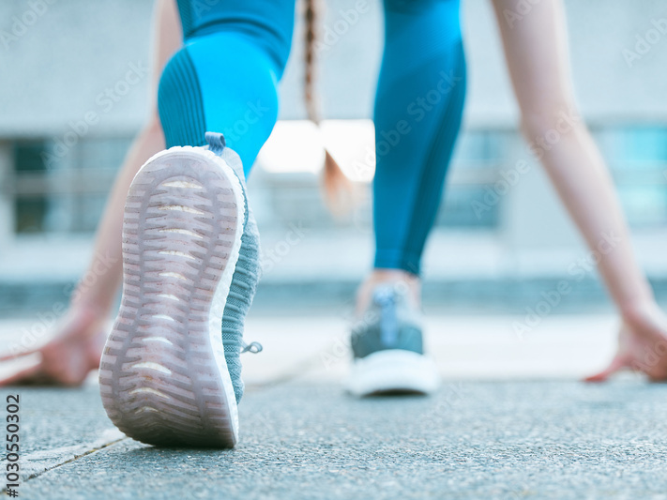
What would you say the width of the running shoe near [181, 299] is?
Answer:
Around 94 millimetres.
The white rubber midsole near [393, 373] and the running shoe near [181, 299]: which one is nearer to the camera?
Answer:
The running shoe.
